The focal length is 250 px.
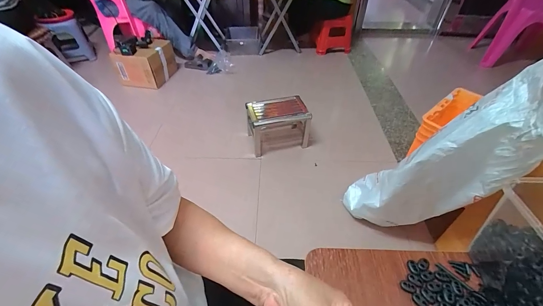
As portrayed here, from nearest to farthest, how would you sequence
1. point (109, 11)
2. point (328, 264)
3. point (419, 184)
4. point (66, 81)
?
point (66, 81) → point (328, 264) → point (419, 184) → point (109, 11)

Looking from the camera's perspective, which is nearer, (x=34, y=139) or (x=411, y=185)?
(x=34, y=139)

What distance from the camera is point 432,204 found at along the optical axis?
0.759 metres

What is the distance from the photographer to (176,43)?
83.38 inches

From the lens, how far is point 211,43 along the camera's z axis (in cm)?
222.5

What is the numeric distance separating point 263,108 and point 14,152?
117.6 centimetres

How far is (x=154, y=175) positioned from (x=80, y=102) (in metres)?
0.107

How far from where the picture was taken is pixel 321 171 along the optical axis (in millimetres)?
1261

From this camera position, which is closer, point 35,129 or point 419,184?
point 35,129

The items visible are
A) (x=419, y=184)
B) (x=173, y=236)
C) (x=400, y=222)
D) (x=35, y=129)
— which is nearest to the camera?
(x=35, y=129)

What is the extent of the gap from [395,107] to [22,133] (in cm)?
185.6

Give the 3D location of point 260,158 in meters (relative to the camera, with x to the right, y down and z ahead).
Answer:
(-0.056, 0.026, 1.292)

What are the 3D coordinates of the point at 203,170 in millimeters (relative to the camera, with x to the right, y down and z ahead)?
(-372, 94, 1381)

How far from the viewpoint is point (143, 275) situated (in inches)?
9.28

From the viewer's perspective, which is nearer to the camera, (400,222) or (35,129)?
(35,129)

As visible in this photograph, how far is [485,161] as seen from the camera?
1.907 feet

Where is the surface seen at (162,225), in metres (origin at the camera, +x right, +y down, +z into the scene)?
(-0.130, 0.086, 0.303)

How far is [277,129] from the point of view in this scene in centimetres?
143.7

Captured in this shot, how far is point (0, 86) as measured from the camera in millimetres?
160

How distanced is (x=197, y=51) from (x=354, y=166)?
5.249 feet

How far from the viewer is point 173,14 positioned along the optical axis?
199.7 cm

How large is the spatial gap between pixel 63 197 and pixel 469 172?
0.777m

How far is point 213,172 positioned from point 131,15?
1.532 m
